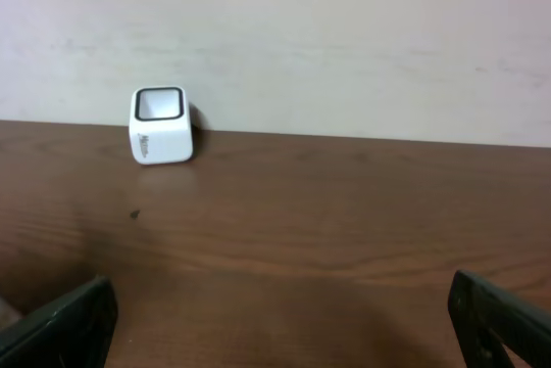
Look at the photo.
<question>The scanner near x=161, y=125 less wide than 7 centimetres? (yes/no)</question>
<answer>No</answer>
